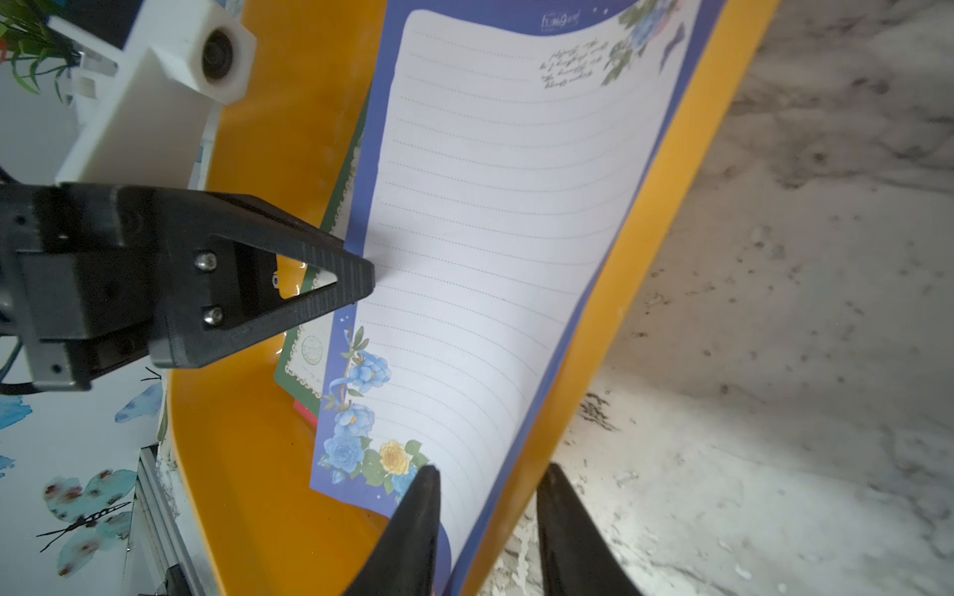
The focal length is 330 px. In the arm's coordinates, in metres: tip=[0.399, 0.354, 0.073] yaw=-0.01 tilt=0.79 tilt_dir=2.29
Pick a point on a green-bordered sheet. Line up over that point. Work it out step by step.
Green-bordered sheet: at (305, 355)
Where the gripper would land: (562, 431)
Error right in the image ≈ -0.178 m
Error up in the image ≈ 0.023 m
Image right, in the arm's axes = (cos(yaw), sin(yaw)) = (cos(-0.01), sin(-0.01)) = (1.000, -0.010)
Image up, in the arm's axes = (-sin(yaw), cos(yaw)) = (0.010, 1.000)
Move = error right * image right + error up * image up = -0.178 * (1.000, -0.010) + 0.023 * (0.010, 1.000) = (-0.178, 0.025) m
New position = tip + move = (0.399, 0.354) + (-0.178, 0.025) = (0.221, 0.379) m
Length of the move = sqrt((-0.178)^2 + 0.025^2) = 0.180 m
Lined up before the move (within 0.02 m)? 0.180 >= 0.02, so no
